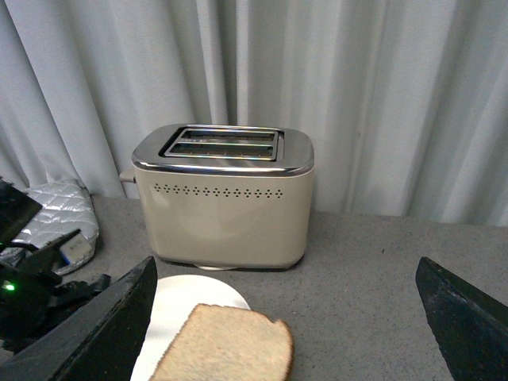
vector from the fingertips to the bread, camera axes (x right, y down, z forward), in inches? -1.7, 5.6, 9.8
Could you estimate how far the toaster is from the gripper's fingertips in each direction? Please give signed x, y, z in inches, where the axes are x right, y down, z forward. -1.7, -1.1, 12.1
